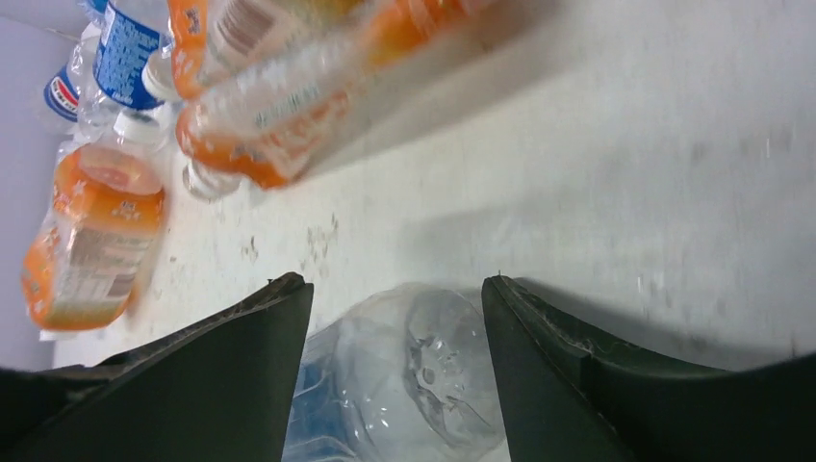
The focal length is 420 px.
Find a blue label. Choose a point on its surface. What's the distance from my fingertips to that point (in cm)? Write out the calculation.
Where the fingertips would meet: pixel (396, 281), depth ≈ 14.9 cm
Blue label: pixel (61, 95), depth ≈ 44.8 cm
Ahead = object depth − fingertip depth = 44.8 − 14.9 = 29.9 cm
Right of the fingertips ≈ -37.0 cm
Down from the fingertips ≈ -16.4 cm
Straight-line distance = √(ahead² + right² + down²) = √(29.9² + (-37.0)² + (-16.4)²) = 50.3 cm
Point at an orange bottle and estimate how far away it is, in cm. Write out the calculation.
Position in the image: (83, 269)
Edge pixels: (63, 330), (139, 115)
Apparent size = √((139 − 63)² + (330 − 115)²) = 228 px
Physical size ≈ 19.6 cm
Distance from the camera = focal length × physical size ÷ apparent size = 420 × 19.6 ÷ 228 = 36.1 cm
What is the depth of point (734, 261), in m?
0.109
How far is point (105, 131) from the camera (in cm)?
35.0
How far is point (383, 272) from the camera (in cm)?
19.1
